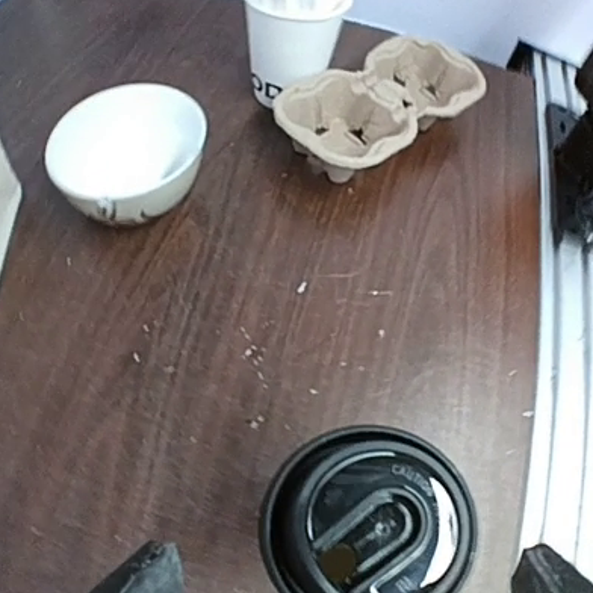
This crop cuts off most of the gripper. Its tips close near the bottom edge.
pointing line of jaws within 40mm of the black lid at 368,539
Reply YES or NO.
NO
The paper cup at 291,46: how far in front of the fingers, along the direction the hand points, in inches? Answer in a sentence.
Looking down the gripper's axis, the fingertips are behind the paper cup at 291,46 by 14.2in.
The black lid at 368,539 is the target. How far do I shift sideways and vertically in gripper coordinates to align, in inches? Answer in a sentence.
It's 0.3in to the right and 2.5in down in the gripper's frame.
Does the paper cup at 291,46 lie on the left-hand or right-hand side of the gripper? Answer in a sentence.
To grasp the paper cup at 291,46, the jaws have to slide left.
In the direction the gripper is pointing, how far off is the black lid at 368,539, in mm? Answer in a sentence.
In the gripper's forward direction, the gap from the tips to the black lid at 368,539 measures 62mm.
